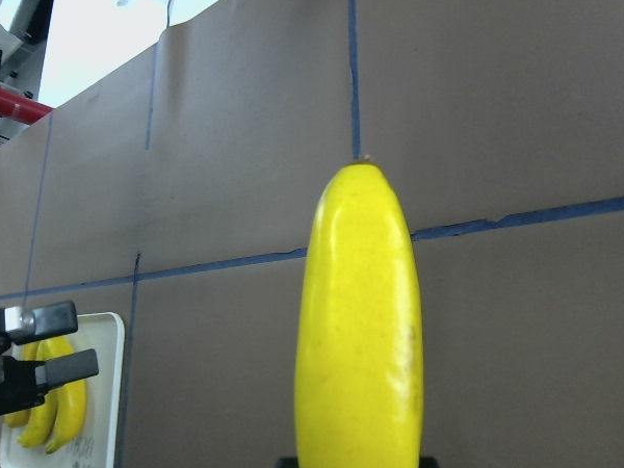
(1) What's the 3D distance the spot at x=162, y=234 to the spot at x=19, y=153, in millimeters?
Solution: Approximately 689 millimeters
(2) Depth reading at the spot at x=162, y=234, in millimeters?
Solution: Approximately 696 millimeters
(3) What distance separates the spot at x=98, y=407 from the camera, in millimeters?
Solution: Approximately 719 millimeters
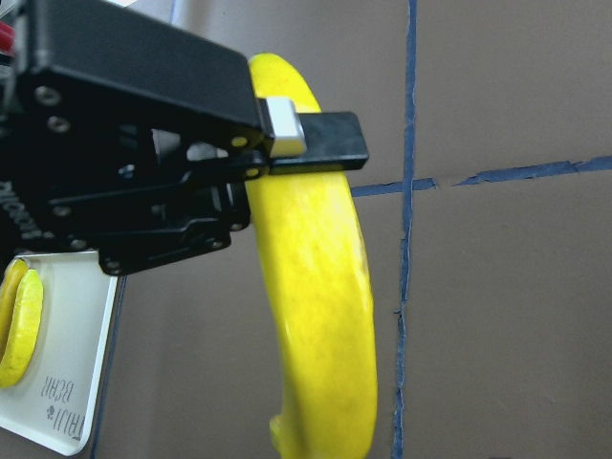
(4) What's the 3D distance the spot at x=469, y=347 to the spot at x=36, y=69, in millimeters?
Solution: Approximately 323 millimeters
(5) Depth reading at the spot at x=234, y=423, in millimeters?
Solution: Approximately 440 millimeters
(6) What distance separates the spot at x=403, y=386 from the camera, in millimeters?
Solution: Approximately 356 millimeters
